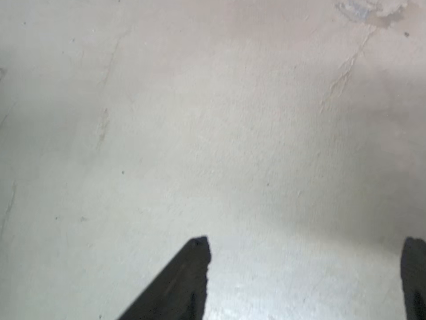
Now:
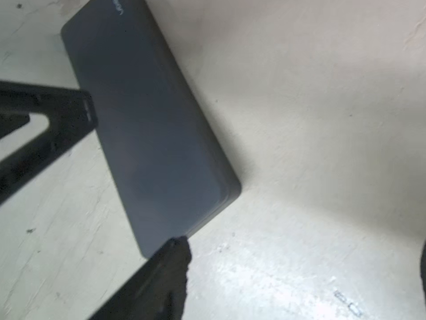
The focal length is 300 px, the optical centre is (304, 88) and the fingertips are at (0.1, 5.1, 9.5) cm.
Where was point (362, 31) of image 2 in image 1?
[278, 92]
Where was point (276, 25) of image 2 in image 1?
[190, 84]
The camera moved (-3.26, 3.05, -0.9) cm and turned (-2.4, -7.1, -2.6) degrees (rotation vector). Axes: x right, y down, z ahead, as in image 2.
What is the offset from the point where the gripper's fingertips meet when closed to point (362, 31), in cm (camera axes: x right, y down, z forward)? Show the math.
Same point in image 1: (278, 92)
Lens distortion: small, but non-square pixels can throw off triangulation
Depth by eye ≈ 20.8 cm
Right of the camera ≈ 4.0 cm
Down from the camera ≈ -3.7 cm
Offset = (right, down, depth) - fingertips = (4.0, -3.7, 20.8) - (0.1, 5.1, 9.5) = (3.9, -8.8, 11.3) cm
Between the fingers? no
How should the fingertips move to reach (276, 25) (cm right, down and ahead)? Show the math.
Same point in image 1: (190, 84)
Lens distortion: small
With the camera's turn undone = (190, 84) rotated by (2.4, 7.1, 2.6) degrees = (231, 68)
Disparity in x = 231 - 276 = -45 px
Pixels from centre = 231 - 304 = -73 px
Depth = (focal length * move right - pixels from centre * move ahead) / disparity = (300 * (-3.26) - (-73) * (-0.9)) / (-45) = (-978 - 65.7) / (-45) = -1043.7 / (-45) = 23.2 cm
Right of the camera ≈ -2.2 cm
Down from the camera ≈ -4.5 cm
Offset = (right, down, depth) - fingertips = (-2.2, -4.5, 23.2) - (0.1, 5.1, 9.5) = (-2.3, -9.6, 13.7) cm
Between the fingers? no
